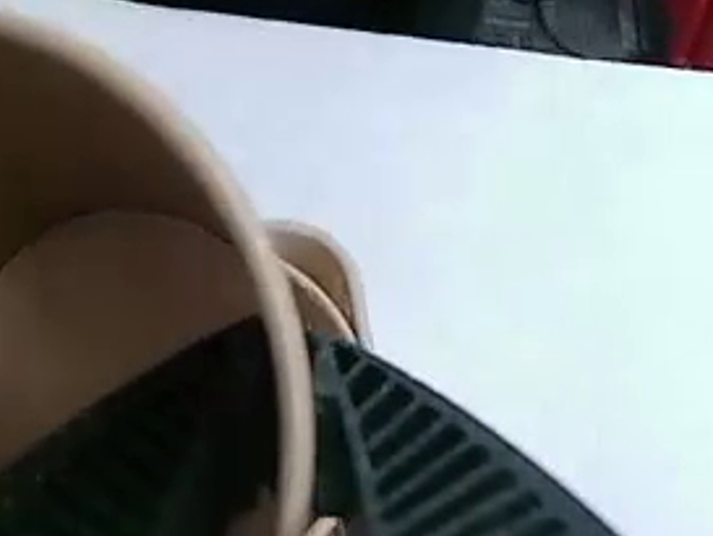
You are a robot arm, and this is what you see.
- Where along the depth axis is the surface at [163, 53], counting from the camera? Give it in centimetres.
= 48.3
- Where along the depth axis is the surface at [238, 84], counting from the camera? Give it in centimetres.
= 47.8
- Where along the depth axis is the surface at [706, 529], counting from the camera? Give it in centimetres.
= 40.5
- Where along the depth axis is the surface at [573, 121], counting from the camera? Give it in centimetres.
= 48.4
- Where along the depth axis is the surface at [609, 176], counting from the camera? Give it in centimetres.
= 47.2
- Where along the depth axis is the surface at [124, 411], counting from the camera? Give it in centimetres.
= 11.5
